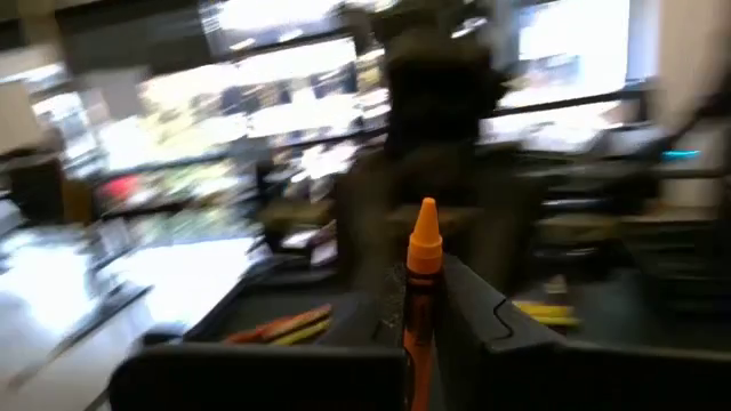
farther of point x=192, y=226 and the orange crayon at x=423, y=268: point x=192, y=226
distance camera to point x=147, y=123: 3.2 meters
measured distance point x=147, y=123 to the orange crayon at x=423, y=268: 3.8 meters
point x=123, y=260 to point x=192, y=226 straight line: 0.6 meters
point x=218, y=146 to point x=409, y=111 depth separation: 3.1 meters
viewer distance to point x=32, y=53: 3.0 meters
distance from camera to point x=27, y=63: 3.1 meters
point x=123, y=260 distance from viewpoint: 2.9 meters
